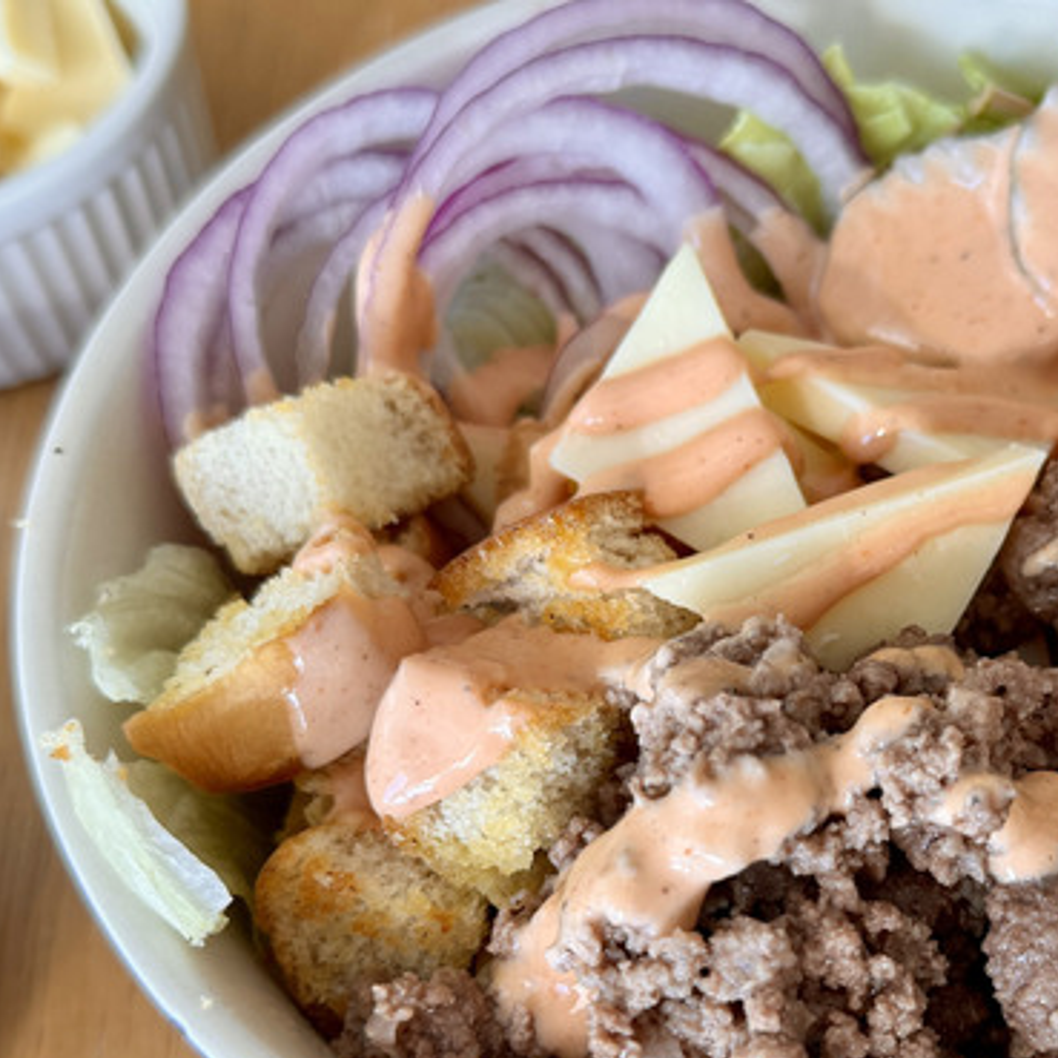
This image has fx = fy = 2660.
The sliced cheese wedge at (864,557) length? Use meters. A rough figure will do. Approximately 0.04 m.
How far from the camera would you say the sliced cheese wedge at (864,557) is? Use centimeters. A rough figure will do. Approximately 27 cm.
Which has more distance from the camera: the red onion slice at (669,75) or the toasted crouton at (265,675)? The red onion slice.
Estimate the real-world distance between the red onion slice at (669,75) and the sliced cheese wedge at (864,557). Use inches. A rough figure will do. Somewhere around 3 in.
